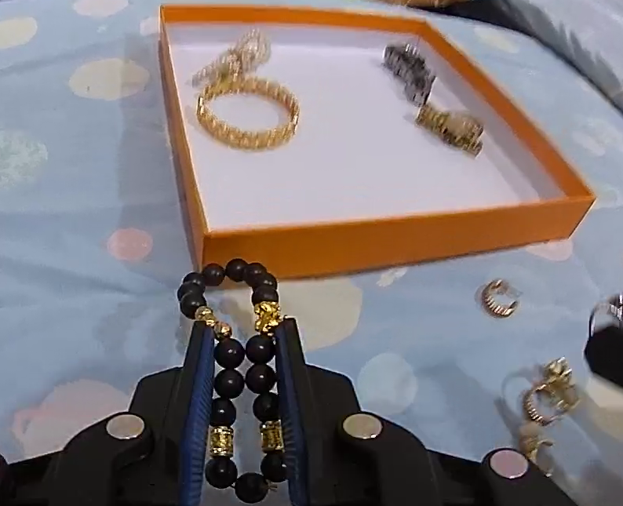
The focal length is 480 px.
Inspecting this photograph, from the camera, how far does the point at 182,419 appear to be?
0.272 ft

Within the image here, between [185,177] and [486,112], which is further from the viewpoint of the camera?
[486,112]

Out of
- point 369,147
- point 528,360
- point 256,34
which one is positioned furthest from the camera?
point 256,34

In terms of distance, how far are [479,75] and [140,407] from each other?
300mm

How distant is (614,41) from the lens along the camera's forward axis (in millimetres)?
449

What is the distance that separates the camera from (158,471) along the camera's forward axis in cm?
7.2

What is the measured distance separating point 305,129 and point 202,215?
118 millimetres

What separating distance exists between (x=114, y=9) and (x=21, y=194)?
8.27 inches

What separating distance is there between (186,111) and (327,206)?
0.315 feet

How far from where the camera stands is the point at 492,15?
51.6 centimetres

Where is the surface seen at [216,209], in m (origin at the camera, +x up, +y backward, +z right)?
(0.019, -0.208, -0.042)

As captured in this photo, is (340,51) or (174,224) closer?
(174,224)

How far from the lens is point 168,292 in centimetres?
17.8

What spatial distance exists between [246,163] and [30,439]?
0.159 m

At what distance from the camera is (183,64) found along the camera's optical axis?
280 millimetres

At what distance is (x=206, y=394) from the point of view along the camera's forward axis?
0.103m

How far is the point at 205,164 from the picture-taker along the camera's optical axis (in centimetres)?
22.5

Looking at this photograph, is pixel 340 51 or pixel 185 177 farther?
pixel 340 51

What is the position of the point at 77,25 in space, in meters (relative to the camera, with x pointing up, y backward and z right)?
(0.166, -0.294, -0.168)

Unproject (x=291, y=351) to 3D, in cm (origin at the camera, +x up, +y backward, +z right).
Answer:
(-2.2, -10.6, -0.4)

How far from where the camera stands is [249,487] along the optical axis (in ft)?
0.357

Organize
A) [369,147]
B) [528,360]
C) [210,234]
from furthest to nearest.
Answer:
[369,147] > [528,360] > [210,234]

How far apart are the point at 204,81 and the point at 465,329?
0.201 m
